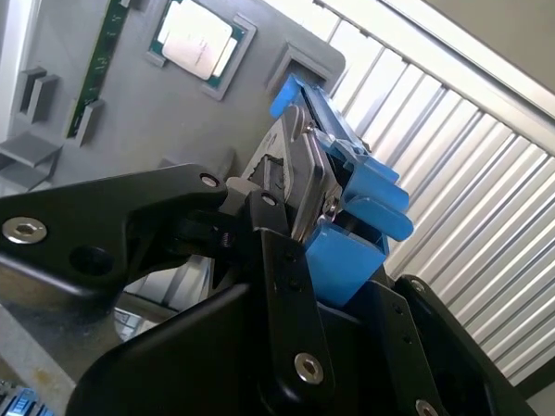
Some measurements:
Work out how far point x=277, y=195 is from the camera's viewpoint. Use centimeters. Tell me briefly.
The distance from the camera to point x=277, y=195 is 13.4 centimeters.
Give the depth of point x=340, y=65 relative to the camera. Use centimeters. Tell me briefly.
Point x=340, y=65 has a depth from the camera of 28.7 centimeters.
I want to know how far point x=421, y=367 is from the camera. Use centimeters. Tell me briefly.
Looking through the camera, point x=421, y=367 is about 8.5 centimeters away.
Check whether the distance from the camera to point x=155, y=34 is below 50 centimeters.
yes
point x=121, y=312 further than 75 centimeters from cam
no
